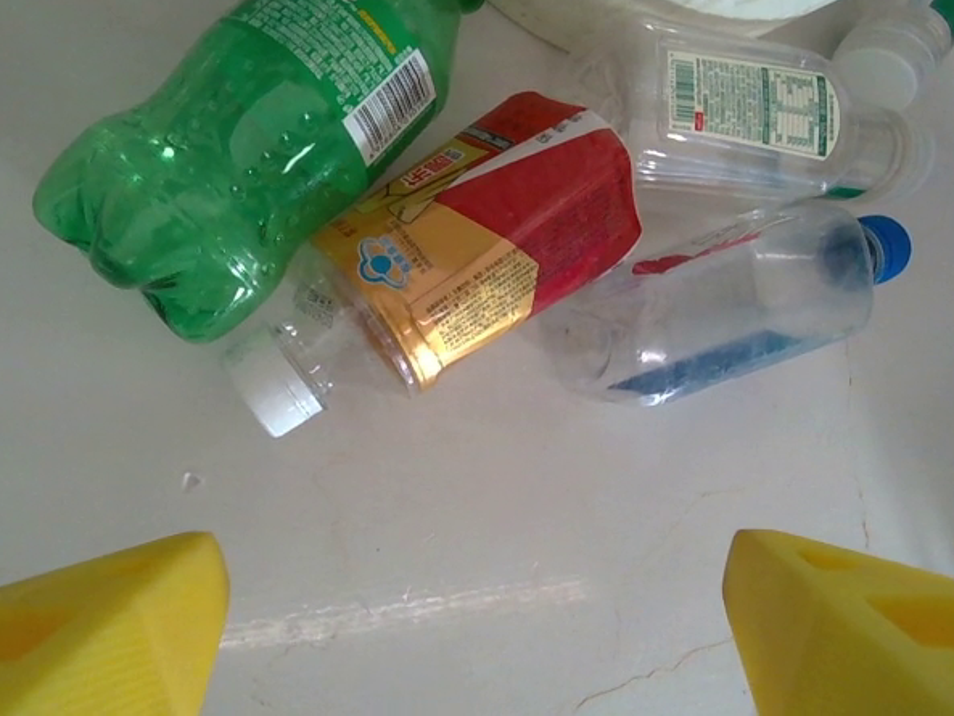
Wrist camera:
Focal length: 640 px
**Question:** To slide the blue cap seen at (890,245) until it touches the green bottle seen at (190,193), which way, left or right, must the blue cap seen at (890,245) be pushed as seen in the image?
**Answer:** Left

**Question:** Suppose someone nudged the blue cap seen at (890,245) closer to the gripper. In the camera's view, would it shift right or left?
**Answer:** Left

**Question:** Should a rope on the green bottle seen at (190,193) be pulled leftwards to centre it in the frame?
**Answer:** No

